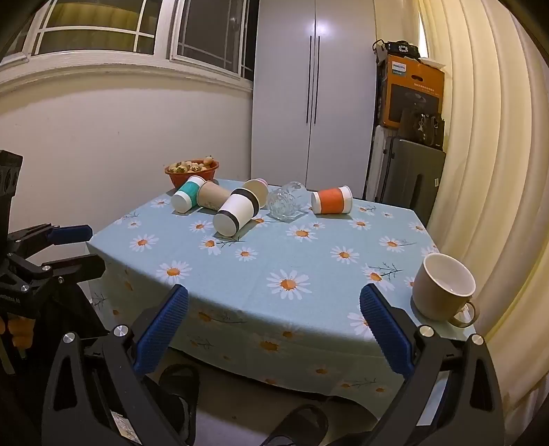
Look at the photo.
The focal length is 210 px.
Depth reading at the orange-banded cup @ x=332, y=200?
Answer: 19.8 in
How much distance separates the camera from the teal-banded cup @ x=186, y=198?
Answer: 19.1 in
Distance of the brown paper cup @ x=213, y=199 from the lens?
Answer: 19.5 in
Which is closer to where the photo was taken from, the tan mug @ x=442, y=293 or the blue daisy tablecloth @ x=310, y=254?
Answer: the tan mug
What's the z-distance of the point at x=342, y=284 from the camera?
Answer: 12.3 in
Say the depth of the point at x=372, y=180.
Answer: 60.6 in
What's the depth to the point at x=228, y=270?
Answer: 13.1 in
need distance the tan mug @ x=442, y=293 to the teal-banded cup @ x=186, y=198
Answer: 21.1 in
